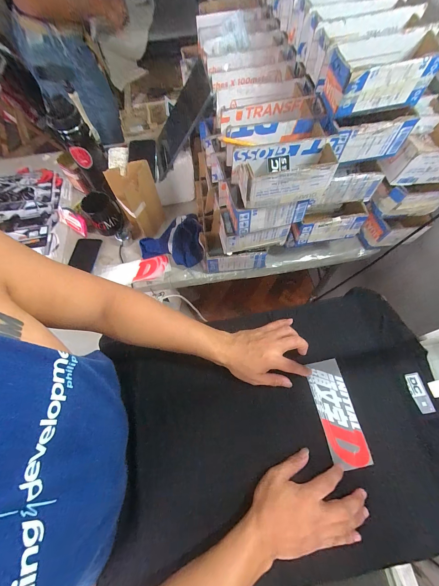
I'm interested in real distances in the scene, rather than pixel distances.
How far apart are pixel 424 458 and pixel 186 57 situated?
43.25 inches

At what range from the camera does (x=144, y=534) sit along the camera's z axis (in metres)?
0.357

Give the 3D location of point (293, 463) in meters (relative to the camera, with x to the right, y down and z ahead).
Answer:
(0.112, 0.259, 0.365)

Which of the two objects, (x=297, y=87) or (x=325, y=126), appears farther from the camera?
(x=297, y=87)

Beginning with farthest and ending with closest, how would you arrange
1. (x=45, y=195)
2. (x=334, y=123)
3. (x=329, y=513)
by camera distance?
1. (x=45, y=195)
2. (x=334, y=123)
3. (x=329, y=513)

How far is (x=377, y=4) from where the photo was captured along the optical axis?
1.412 ft

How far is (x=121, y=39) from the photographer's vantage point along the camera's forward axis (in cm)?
115.2

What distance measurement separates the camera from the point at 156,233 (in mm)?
797

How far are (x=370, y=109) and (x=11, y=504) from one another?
668 millimetres

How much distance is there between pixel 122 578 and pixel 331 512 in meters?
0.309

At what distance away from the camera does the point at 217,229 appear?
641 millimetres

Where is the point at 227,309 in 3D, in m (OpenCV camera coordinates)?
(0.049, 0.100, 1.476)

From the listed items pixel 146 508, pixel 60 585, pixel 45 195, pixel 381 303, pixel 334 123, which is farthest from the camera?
pixel 45 195

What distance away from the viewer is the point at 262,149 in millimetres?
431

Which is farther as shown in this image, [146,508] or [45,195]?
[45,195]

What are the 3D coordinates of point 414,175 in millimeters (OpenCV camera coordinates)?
(435, -259, 561)

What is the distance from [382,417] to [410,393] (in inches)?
2.72

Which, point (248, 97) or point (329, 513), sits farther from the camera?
point (248, 97)

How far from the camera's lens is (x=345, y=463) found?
14.91 inches

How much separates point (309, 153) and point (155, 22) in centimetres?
131.9

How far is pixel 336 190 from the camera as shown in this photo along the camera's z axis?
0.534m

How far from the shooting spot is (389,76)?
1.266 ft

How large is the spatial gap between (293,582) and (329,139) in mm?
675
